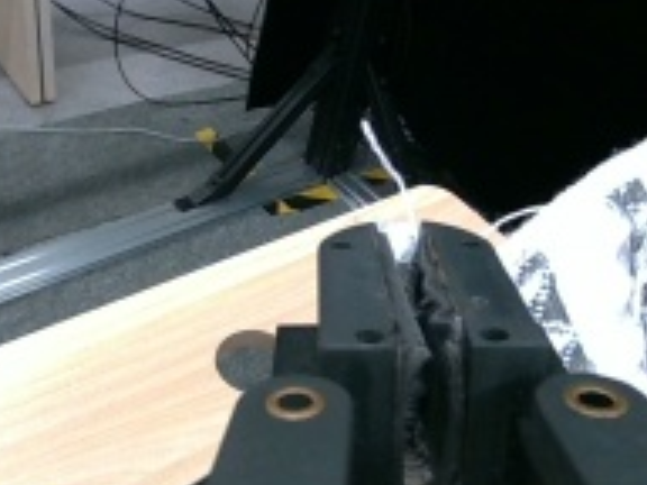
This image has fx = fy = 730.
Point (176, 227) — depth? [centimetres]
143.0 cm.

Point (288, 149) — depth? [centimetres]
167.9 cm.

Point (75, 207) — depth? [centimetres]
143.8 cm.

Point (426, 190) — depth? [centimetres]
62.3 cm.

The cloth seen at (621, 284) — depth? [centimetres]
13.2 cm.

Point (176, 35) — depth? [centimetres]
198.3 cm.

